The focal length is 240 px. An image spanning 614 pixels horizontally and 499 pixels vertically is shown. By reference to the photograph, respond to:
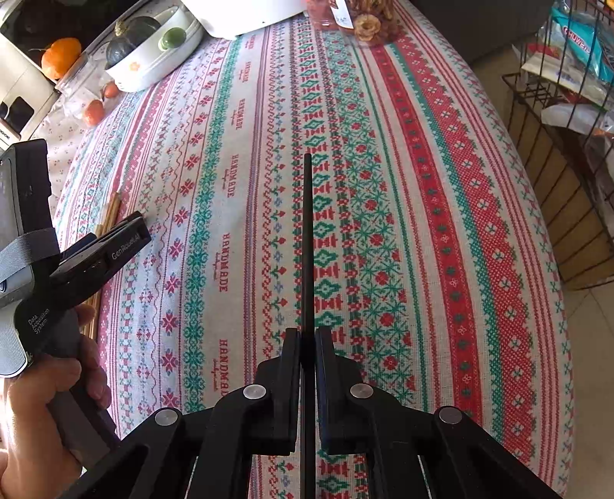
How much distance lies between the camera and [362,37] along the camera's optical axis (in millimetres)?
206

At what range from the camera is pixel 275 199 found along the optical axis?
18.9cm

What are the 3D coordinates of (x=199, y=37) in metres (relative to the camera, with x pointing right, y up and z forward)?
(-0.166, 0.335, 0.312)

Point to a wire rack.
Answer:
[568, 115]

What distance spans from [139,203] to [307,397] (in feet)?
0.802

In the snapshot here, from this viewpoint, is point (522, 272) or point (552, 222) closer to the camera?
point (522, 272)

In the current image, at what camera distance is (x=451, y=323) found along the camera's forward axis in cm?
12.7

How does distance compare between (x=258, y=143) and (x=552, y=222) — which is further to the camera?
(x=552, y=222)

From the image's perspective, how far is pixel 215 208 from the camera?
0.676 ft

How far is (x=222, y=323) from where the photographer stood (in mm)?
173

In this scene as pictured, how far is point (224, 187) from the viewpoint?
0.210 metres

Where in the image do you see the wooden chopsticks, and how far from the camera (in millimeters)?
[111,209], 259 millimeters

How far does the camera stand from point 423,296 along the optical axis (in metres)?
0.137

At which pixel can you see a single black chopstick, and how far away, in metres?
(307, 238), 0.146 metres

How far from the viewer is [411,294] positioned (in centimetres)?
14.0

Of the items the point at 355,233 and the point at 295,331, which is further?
the point at 355,233

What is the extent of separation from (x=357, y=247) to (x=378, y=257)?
0.014 m

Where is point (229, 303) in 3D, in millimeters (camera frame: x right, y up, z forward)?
(-51, -28, 176)

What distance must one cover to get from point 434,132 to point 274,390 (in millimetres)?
176

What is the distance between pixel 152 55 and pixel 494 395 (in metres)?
0.498
